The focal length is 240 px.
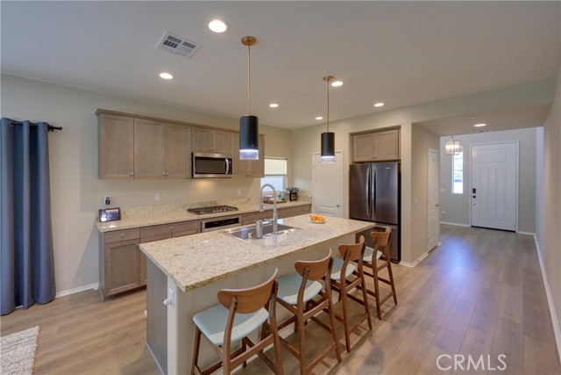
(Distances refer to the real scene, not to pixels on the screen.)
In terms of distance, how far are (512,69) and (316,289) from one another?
320 centimetres

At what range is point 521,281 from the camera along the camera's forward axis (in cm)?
347

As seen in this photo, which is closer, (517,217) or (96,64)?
(96,64)

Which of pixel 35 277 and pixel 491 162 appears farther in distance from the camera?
pixel 491 162

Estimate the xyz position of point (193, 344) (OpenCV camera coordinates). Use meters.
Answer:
(-0.61, 1.10, 1.67)

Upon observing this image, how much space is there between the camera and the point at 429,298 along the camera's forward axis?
3.02m

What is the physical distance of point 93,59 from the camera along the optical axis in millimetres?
2410

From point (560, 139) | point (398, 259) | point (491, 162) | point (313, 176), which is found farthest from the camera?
point (491, 162)

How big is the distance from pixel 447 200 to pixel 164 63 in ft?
27.3

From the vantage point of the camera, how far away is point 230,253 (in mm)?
1864

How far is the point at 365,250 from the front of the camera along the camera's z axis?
2.97m

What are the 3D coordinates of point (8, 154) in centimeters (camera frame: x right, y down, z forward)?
(-301, -37, 263)

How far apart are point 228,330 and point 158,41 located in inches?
93.2

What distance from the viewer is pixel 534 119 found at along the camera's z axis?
3.73 m

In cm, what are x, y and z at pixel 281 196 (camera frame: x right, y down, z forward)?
(3, 21, 577)

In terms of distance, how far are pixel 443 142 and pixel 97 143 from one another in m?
8.69

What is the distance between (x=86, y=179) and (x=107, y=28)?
2173 mm

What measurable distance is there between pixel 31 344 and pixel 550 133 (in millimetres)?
6375

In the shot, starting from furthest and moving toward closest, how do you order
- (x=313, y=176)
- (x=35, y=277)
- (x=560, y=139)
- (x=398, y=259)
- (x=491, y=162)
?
(x=491, y=162), (x=313, y=176), (x=398, y=259), (x=35, y=277), (x=560, y=139)

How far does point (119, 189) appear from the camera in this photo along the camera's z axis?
11.5 feet

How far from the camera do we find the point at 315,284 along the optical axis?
207 centimetres

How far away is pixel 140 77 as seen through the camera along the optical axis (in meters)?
2.86
